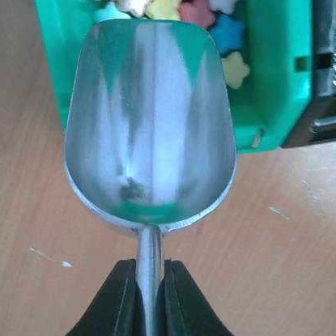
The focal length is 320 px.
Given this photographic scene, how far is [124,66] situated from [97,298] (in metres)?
0.085

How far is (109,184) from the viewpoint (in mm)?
100

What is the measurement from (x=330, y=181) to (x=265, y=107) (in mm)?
100

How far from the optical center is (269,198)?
257mm

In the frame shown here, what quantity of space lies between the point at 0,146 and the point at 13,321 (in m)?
0.179

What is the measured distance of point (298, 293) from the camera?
0.943ft

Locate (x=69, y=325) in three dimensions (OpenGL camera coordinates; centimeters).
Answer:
(-9.6, -15.3, -30.2)

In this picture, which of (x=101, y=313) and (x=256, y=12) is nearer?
(x=101, y=313)

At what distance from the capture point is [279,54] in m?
0.161

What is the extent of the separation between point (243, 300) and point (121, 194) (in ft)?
0.774

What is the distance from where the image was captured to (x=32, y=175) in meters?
0.250

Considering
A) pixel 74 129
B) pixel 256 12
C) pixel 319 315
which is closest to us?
pixel 74 129

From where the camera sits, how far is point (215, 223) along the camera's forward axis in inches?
10.41

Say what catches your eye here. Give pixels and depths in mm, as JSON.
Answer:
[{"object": "empty silver scoop", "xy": [149, 131], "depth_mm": 110}]

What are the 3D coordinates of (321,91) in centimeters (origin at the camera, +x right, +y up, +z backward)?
(7.3, 3.6, -15.3)

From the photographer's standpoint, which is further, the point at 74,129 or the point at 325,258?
the point at 325,258

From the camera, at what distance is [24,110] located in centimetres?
23.2

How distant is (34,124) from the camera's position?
0.236 m
